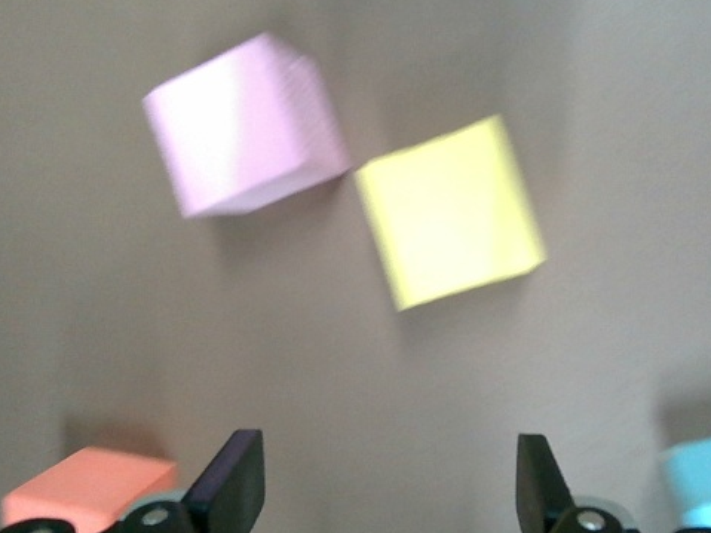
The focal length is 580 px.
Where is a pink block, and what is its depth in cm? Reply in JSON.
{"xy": [245, 123], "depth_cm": 25.4}
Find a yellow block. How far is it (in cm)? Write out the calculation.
Pixel: (446, 205)
Endpoints: (426, 143), (473, 287)
Apparent span = √((473 − 426)² + (287 − 143)²) = 151 px
Real span ≈ 6.3 cm
Depth = focal length × real span ÷ apparent span = 580 × 6.3 ÷ 151 = 24.2 cm
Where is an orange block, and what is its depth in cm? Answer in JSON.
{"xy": [89, 489], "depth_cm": 31.5}
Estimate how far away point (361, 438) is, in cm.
32.3
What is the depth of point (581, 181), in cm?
28.6
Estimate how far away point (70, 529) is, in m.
0.106
